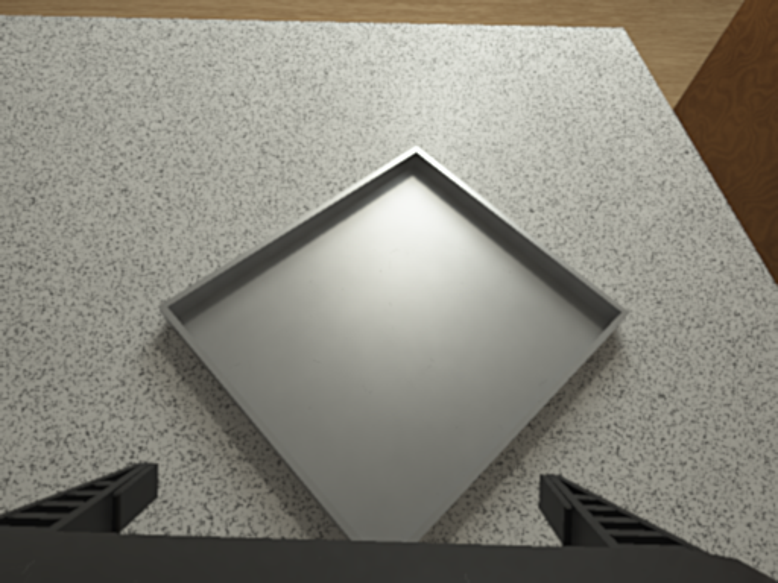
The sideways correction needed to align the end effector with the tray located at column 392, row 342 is 1.4cm right.
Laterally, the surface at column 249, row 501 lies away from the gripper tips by 8.0cm left.
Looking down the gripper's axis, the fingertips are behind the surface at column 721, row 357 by 28.5cm.
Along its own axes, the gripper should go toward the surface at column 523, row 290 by 12.7cm right and 5.1cm up.
